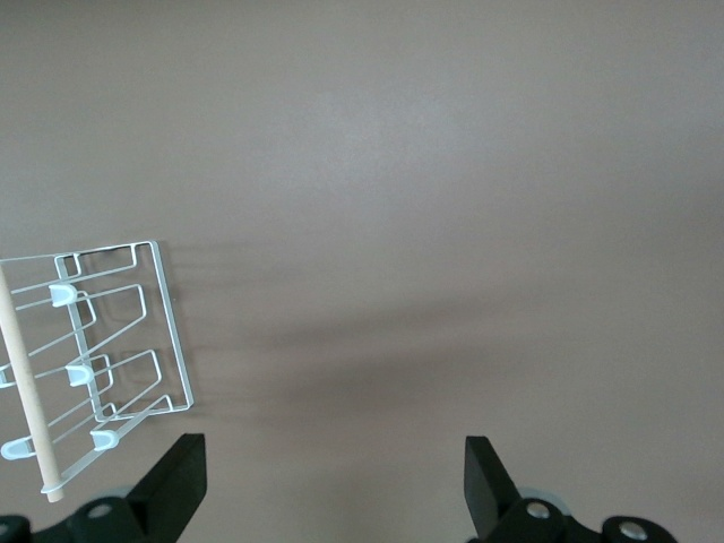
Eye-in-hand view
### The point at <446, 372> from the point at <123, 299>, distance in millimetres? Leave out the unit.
433

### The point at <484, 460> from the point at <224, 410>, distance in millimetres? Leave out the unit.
529

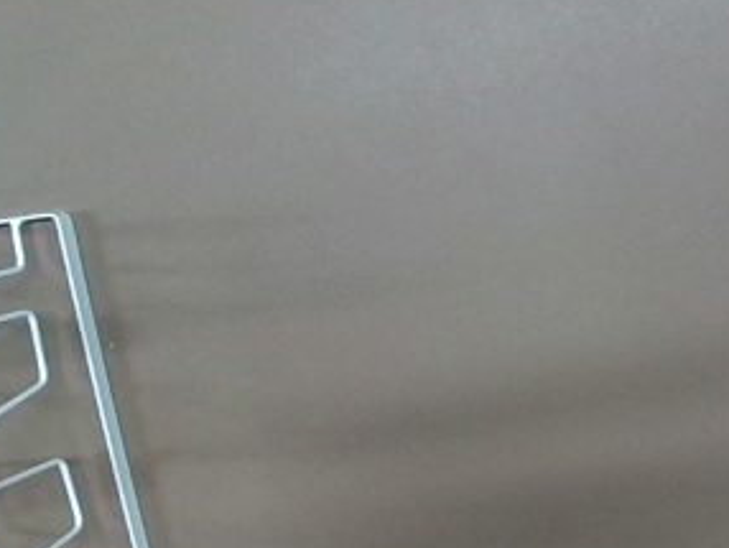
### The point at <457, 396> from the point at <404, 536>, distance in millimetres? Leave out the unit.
91

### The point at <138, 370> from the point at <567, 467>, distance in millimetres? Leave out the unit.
253

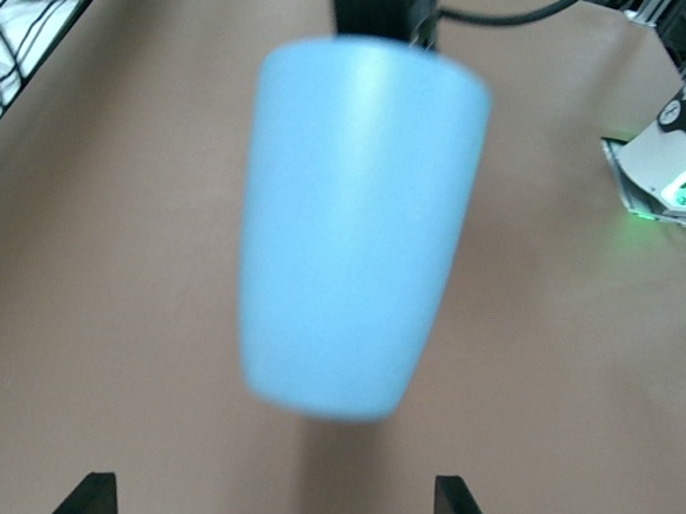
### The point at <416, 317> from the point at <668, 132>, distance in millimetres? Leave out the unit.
908

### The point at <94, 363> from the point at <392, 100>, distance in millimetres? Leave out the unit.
474

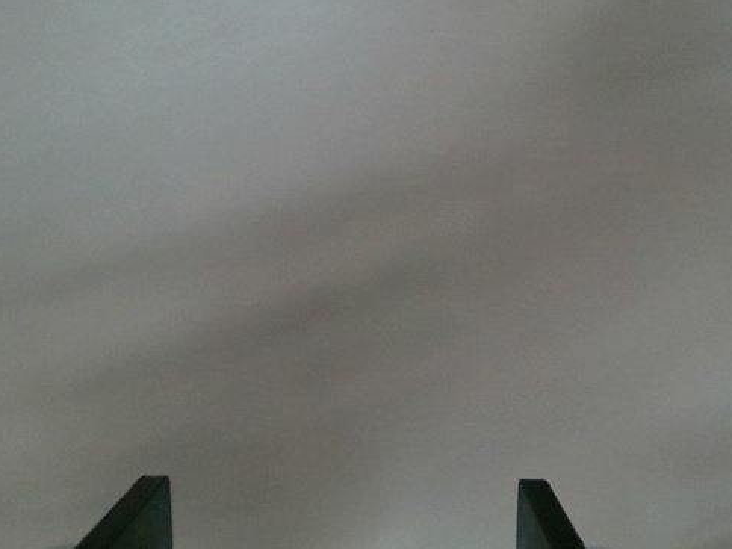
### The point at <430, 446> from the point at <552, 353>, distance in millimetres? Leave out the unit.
144

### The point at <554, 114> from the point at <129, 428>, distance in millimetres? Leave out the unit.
440

